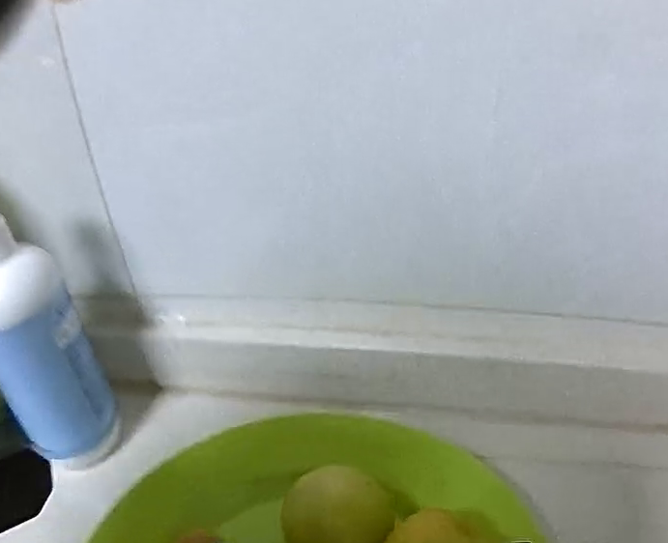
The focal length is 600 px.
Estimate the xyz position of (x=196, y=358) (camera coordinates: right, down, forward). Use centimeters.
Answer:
(-8.5, 5.2, 36.0)

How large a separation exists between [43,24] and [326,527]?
0.290 m

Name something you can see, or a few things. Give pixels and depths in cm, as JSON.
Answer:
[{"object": "green apple", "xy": [336, 519], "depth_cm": 23.2}, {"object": "blue pump bottle", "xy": [32, 340], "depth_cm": 27.4}]

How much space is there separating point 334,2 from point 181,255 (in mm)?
168

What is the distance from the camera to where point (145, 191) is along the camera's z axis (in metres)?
0.319

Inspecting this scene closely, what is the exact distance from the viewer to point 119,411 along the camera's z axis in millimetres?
367

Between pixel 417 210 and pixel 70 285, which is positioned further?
pixel 70 285

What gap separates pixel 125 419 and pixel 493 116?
0.281 m

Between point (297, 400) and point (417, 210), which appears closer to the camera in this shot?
point (417, 210)

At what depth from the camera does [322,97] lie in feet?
0.881

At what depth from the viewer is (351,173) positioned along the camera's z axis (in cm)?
28.7

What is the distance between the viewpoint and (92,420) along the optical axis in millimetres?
315

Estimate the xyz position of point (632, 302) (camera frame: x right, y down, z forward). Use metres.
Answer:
(0.154, 0.011, 0.282)

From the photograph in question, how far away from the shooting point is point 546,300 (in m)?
0.296

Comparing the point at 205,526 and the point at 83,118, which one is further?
the point at 83,118

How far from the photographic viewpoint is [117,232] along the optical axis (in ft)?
1.114

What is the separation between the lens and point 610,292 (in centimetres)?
28.3

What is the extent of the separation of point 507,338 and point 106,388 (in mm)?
231
